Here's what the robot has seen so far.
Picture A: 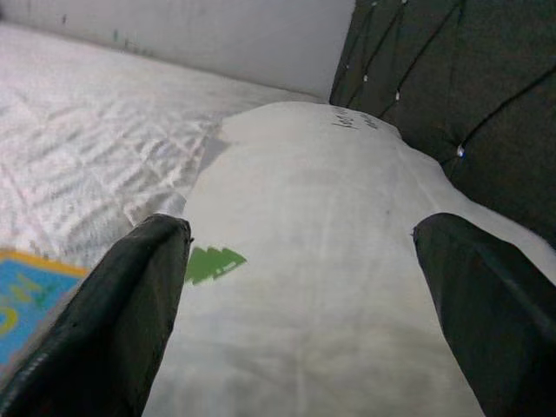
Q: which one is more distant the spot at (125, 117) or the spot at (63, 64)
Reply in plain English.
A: The spot at (63, 64).
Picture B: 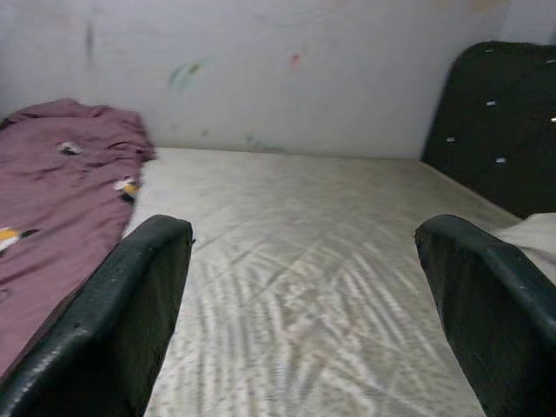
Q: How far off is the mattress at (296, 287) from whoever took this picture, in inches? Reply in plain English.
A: The depth is 28.8 inches.
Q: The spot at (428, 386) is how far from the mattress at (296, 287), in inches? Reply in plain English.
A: roughly 11.4 inches
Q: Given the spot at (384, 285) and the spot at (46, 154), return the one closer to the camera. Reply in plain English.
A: Should be the spot at (384, 285).
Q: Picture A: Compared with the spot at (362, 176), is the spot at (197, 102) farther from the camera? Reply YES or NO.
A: YES
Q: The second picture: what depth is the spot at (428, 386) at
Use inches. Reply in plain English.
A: Roughly 22.0 inches.
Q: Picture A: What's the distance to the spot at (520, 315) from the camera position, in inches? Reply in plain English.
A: The camera is 2.5 inches from the spot at (520, 315).
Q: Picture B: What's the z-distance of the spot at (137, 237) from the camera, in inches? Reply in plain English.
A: Approximately 3.0 inches.
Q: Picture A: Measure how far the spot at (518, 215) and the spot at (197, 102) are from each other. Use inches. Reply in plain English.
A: About 32.5 inches.
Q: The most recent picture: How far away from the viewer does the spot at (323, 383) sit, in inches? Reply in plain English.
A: The spot at (323, 383) sits about 21.1 inches away.
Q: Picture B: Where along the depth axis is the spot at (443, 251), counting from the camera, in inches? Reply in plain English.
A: Roughly 3.5 inches from the viewpoint.
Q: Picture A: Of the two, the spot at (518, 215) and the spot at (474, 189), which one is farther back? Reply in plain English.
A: The spot at (474, 189), by depth.
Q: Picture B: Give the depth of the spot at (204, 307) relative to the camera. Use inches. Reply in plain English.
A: Depth: 25.3 inches.
